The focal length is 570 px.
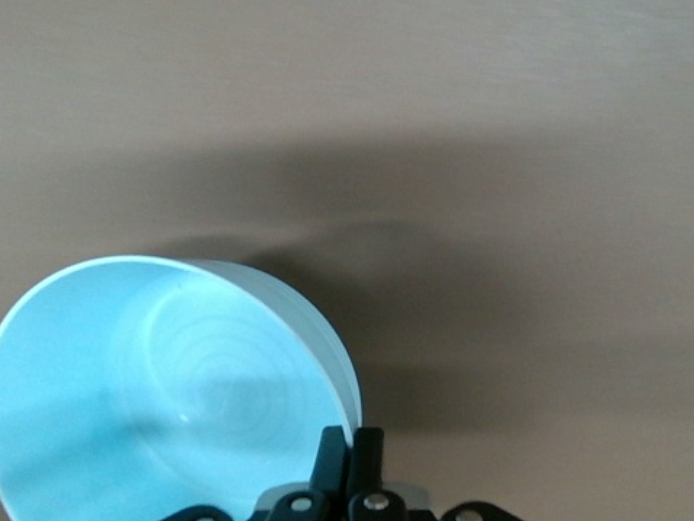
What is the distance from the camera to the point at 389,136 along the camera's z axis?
180 millimetres

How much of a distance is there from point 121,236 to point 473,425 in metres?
0.144

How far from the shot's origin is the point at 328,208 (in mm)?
191

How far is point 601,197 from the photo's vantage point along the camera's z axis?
0.562ft

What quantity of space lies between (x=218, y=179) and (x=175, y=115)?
0.025 m

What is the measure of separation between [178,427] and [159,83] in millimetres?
120

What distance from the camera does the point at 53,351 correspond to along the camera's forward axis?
0.180 meters

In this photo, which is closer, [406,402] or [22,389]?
[22,389]

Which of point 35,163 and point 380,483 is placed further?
point 35,163

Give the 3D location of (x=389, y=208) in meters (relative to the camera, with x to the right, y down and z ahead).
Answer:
(0.014, -0.017, 0.187)

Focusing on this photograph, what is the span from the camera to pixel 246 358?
20.0cm

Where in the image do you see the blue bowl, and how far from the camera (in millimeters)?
(141,398), 207 millimeters

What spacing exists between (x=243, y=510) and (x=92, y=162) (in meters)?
0.134

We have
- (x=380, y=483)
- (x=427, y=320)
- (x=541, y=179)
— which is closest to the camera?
(x=380, y=483)

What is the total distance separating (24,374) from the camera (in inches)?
6.87

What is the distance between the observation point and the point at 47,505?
0.176 meters

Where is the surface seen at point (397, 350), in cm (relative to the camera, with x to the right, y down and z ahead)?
(1.9, 3.2, 20.1)

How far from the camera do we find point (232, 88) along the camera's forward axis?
0.611 feet
